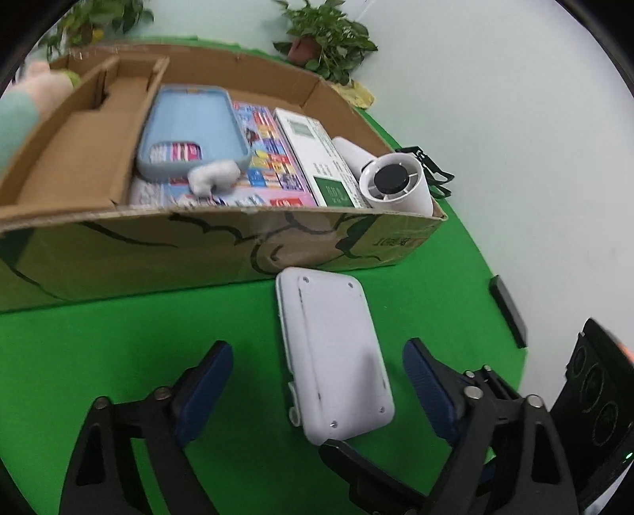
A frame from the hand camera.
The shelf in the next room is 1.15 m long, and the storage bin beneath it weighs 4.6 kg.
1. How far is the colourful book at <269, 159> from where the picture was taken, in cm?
17.4
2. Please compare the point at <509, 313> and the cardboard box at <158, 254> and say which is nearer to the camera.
cardboard box
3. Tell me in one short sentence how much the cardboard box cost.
I can't tell from the photo how much the cardboard box cost.
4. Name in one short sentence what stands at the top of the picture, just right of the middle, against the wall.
It is a potted plant with green leaves.
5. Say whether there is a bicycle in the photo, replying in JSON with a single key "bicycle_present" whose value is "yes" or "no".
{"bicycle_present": "no"}
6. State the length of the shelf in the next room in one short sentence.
The shelf in the next room is 1.15 m long.
